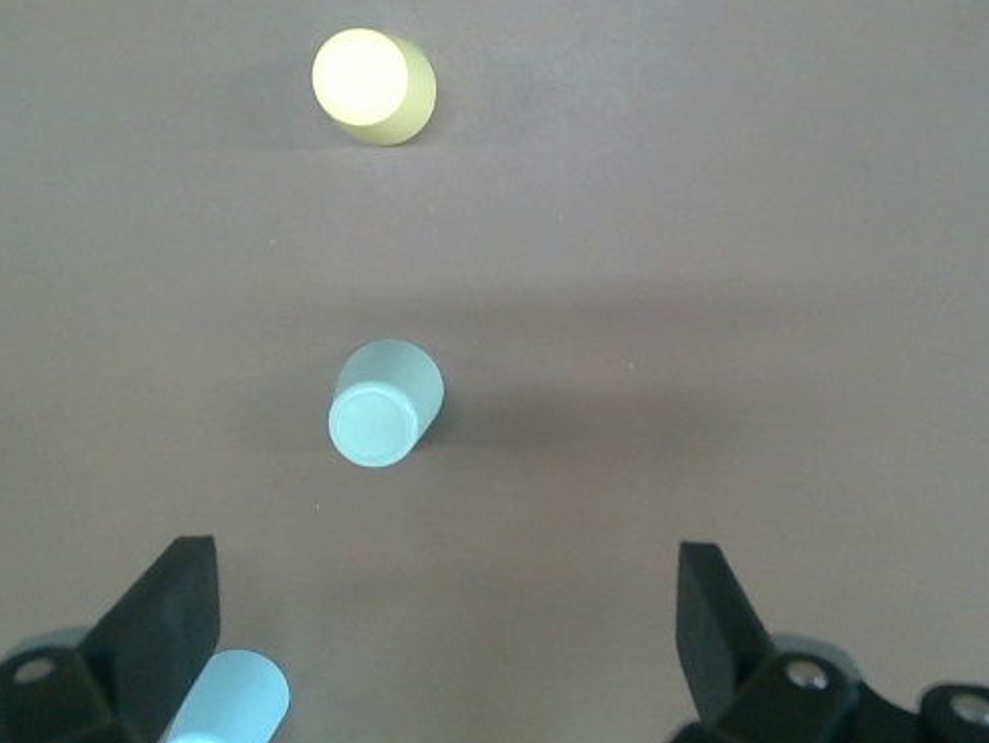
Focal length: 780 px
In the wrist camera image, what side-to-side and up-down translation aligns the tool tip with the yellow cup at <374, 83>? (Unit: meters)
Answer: Left 0.064 m, up 0.137 m
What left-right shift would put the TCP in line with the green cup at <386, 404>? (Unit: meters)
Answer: Left 0.061 m
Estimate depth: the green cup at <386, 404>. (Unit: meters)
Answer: 0.485 m
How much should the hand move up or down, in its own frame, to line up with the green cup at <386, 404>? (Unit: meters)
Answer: Down 0.057 m
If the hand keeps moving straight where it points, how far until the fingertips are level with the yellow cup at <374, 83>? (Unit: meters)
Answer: 0.314 m
